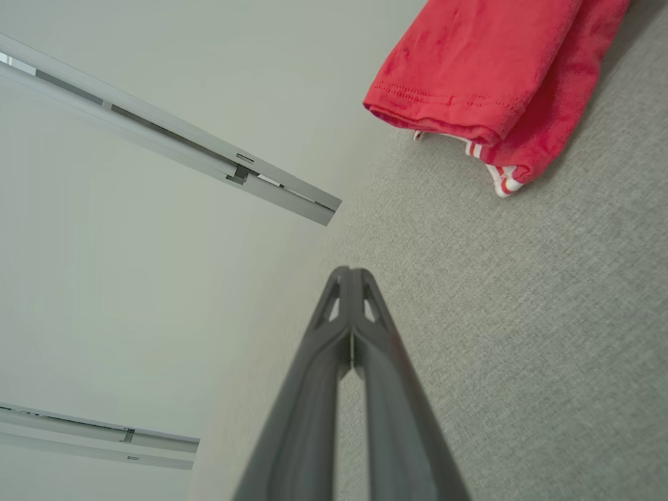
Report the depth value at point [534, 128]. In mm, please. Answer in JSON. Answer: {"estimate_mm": 164}
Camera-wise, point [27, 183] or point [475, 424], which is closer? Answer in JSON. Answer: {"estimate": "point [475, 424]"}
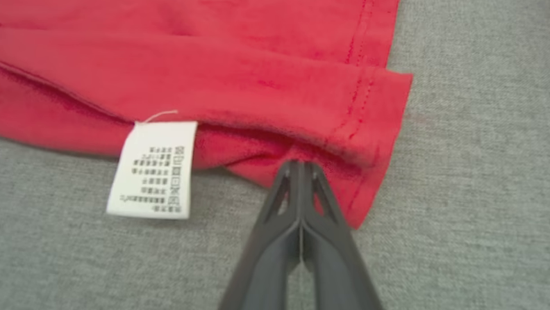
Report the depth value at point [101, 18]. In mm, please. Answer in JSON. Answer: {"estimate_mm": 179}
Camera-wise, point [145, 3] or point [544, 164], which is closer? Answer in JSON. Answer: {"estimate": "point [544, 164]"}
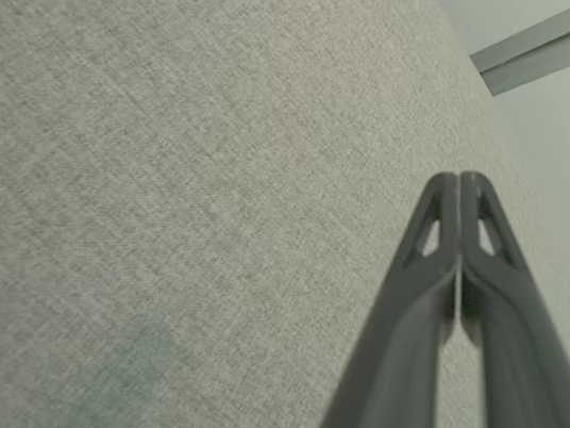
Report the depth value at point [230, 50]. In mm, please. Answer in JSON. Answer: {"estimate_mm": 206}
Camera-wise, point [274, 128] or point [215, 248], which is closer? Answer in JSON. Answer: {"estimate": "point [215, 248]"}
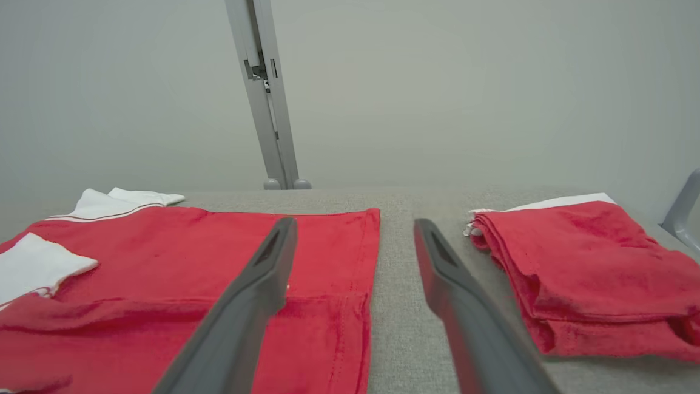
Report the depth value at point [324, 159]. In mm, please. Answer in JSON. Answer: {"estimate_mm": 697}
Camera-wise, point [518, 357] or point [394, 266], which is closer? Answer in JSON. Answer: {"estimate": "point [518, 357]"}
